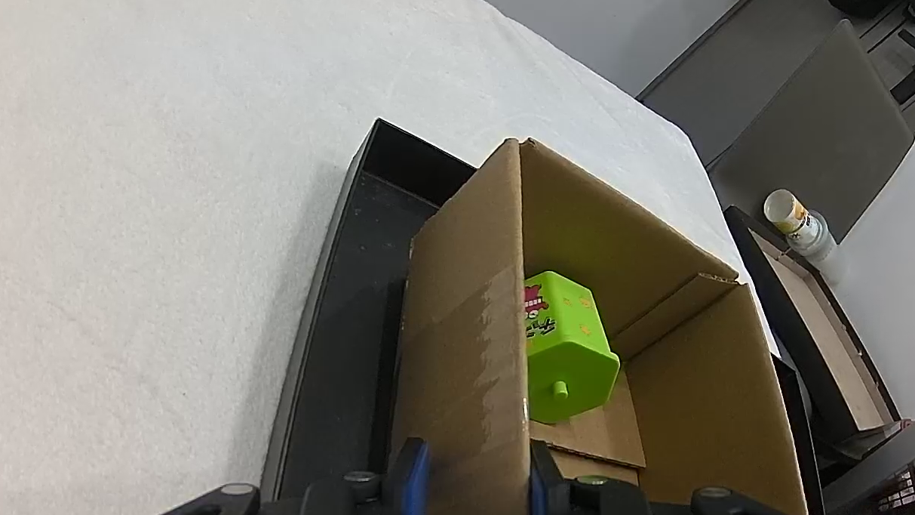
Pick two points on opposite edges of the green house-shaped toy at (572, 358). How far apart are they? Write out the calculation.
Real size ~ 6.3 cm
Opposite edges: (569, 279), (575, 414)
Size in pixels = sqrt((575 - 569)**2 + (414 - 279)**2) = 135 px
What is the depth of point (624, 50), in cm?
154.0
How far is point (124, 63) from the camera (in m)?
0.245
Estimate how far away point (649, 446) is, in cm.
29.3
